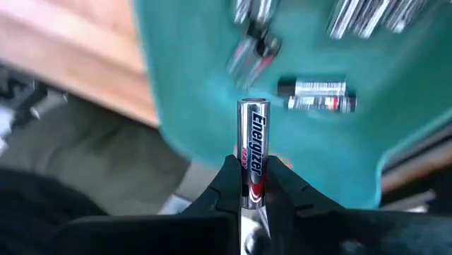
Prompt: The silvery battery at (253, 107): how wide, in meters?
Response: 0.012 meters

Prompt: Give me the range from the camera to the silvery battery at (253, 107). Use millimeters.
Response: 87 millimeters

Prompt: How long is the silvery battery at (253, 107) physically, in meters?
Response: 0.045 meters

